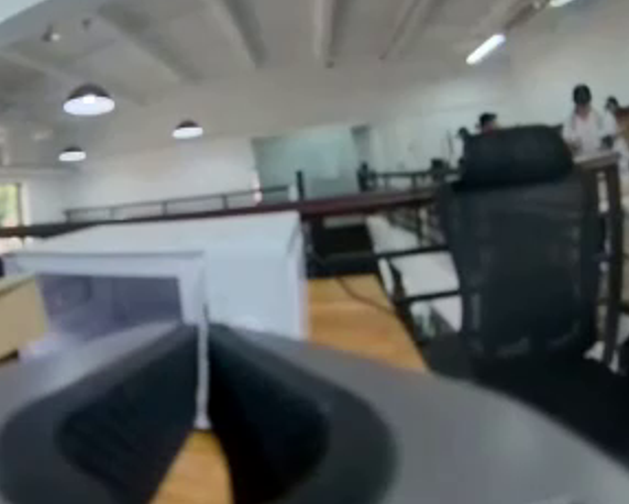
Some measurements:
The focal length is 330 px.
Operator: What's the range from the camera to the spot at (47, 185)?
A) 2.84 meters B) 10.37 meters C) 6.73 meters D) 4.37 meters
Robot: D)
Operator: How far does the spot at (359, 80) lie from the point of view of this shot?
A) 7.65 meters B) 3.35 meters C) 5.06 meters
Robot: C)
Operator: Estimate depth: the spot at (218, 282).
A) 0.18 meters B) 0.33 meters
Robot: B)
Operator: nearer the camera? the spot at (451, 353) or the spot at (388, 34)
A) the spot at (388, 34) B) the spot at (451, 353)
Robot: B)
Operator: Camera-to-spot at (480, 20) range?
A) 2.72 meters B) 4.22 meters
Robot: B)
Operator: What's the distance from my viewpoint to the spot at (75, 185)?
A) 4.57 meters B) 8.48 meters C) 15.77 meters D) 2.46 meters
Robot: A)
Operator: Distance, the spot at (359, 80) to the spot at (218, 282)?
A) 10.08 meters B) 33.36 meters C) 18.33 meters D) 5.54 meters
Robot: D)
